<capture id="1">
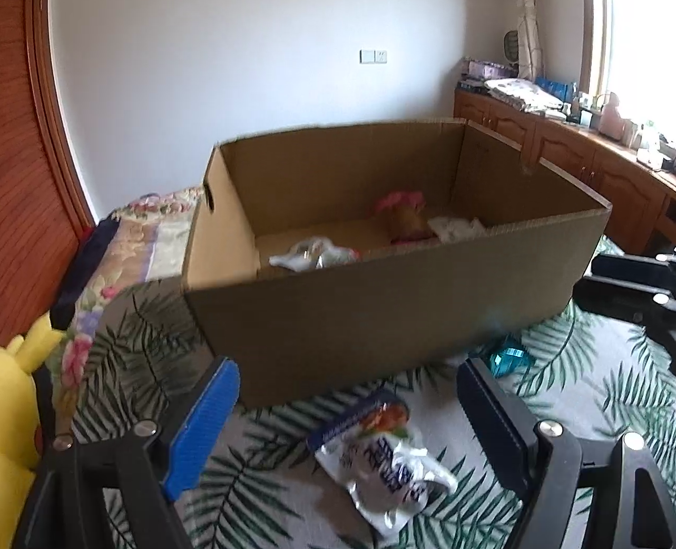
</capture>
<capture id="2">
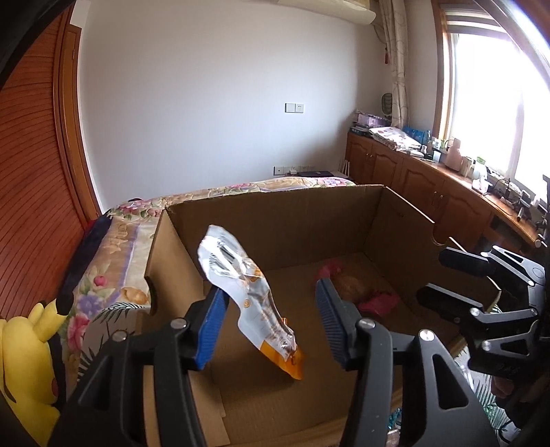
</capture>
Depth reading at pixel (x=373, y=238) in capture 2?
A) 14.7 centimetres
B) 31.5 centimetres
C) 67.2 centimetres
B
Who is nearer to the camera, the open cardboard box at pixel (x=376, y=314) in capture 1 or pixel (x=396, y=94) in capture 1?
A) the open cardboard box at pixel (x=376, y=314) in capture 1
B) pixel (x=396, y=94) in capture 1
A
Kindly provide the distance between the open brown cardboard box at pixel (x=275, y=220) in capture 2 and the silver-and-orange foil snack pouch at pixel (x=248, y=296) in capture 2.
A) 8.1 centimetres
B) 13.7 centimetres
B
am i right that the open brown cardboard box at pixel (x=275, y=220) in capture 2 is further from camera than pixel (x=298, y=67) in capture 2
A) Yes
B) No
B
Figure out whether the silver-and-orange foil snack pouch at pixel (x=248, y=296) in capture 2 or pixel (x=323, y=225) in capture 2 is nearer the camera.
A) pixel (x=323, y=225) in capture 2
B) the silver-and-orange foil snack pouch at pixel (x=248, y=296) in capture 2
B
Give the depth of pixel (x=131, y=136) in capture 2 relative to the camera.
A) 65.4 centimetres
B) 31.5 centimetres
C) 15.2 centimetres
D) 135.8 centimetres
D
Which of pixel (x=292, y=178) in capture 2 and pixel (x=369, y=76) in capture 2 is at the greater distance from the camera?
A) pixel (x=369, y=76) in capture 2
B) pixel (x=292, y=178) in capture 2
A
